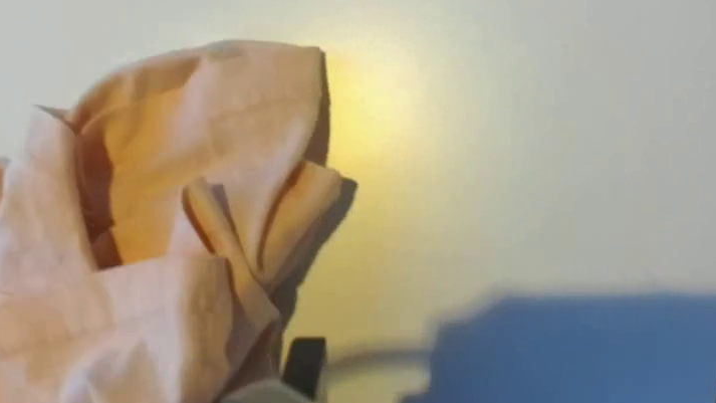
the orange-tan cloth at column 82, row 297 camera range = 10 in
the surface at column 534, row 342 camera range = 11 in
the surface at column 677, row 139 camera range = 10 in
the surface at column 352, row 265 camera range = 11 in
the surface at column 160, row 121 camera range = 12 in
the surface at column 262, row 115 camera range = 11 in
